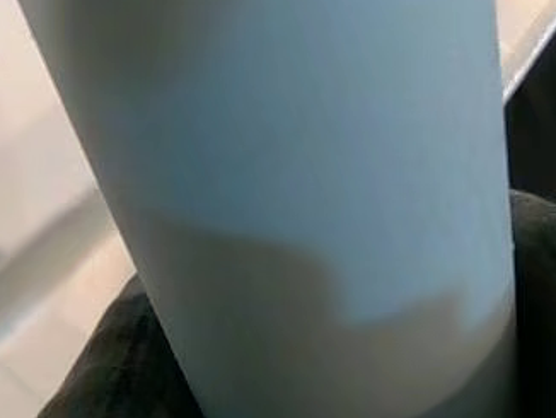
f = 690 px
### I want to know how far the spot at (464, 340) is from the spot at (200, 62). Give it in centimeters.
3.3

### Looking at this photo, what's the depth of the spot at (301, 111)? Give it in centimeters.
5.1

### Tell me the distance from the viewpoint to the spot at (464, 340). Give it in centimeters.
6.2

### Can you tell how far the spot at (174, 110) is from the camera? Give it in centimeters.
5.3

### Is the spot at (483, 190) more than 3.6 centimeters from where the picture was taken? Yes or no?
Yes

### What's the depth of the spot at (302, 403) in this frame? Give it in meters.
0.062

